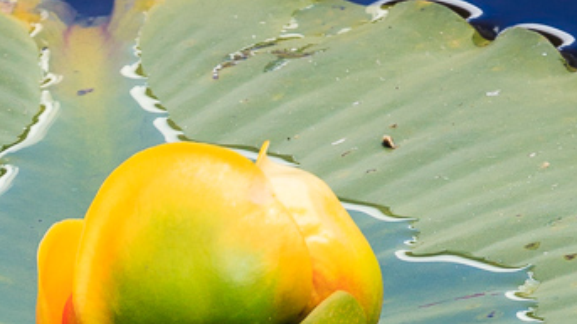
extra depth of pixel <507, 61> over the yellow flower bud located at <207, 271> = 5.6 inches
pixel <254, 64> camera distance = 24.7 inches
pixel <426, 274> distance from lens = 22.0 inches
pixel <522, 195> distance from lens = 22.7 inches
